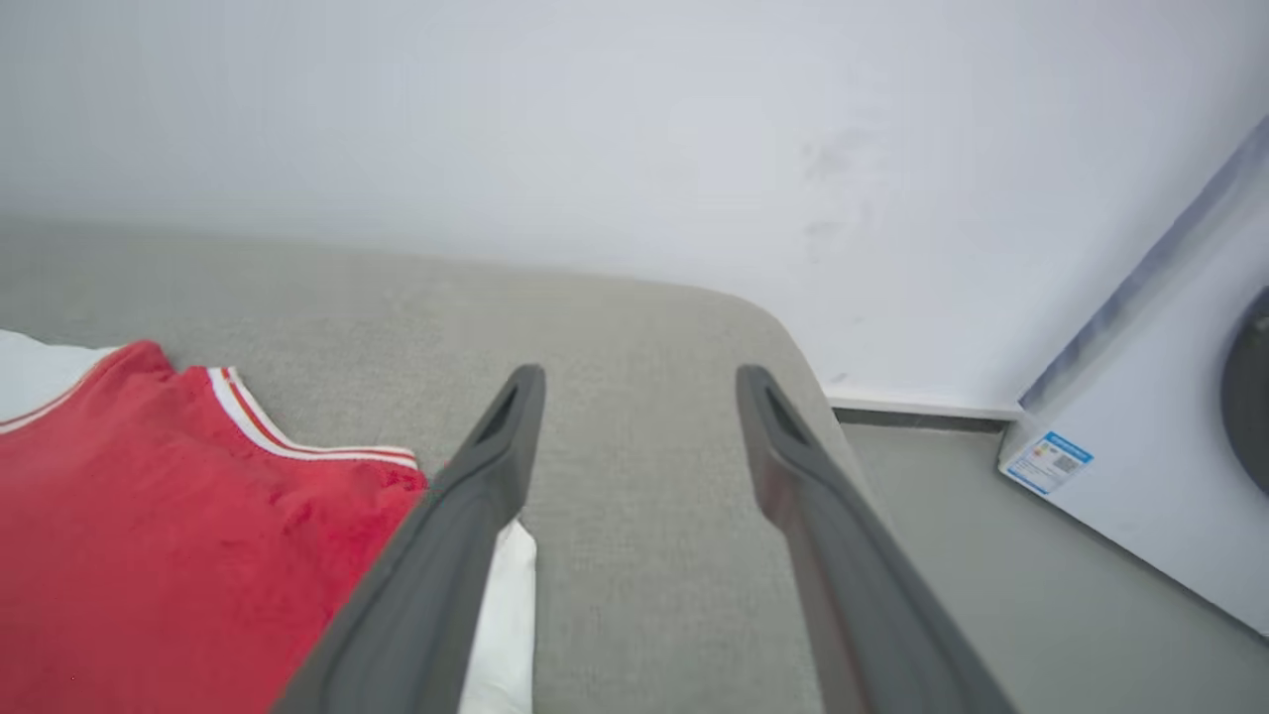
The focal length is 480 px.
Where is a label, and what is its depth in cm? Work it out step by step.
Position in the image: (1055, 459)
Opposite edges: (1025, 483), (1072, 444)
Size in pixels = sqrt((1072 - 1025)^2 + (483 - 444)^2) = 61 px
True size ≈ 9.8 cm
Distance from the camera = focal length * true size / size in pixels = 480 * 9.8 / 61 = 77.1 cm
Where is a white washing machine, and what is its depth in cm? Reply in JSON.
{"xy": [1134, 447], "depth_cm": 69.0}
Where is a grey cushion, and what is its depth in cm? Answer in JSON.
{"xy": [377, 340], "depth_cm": 35.7}
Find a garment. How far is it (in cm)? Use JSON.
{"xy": [195, 532], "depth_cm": 21.0}
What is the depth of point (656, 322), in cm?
44.3
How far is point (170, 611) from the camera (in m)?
0.189
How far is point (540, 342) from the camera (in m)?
0.387
